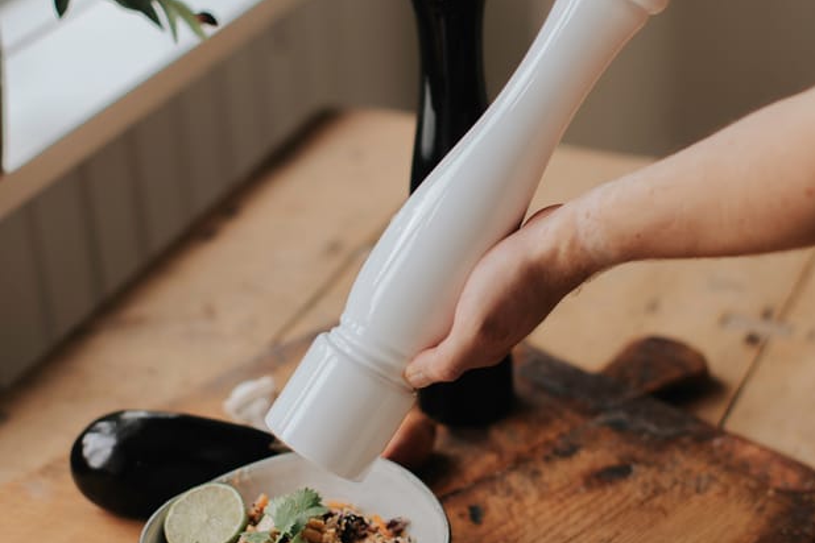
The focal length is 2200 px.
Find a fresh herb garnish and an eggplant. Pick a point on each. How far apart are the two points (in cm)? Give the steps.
Fresh herb garnish: at (289, 518), depth: about 124.5 cm
Eggplant: at (158, 455), depth: about 134.6 cm
Offset across the image: about 9.2 cm
Depth offset = 134.6 - 124.5 = 10.1 cm
Distance = sqrt(offset across the image^2 + depth offset^2) = sqrt(9.2^2 + 10.1^2) = 13.7 cm
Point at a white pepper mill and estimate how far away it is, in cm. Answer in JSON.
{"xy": [493, 168], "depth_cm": 121.9}
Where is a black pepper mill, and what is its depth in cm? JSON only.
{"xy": [449, 48], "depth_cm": 137.6}
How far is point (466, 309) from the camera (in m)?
1.201
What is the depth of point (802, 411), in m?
1.504
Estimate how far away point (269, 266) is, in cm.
170.1
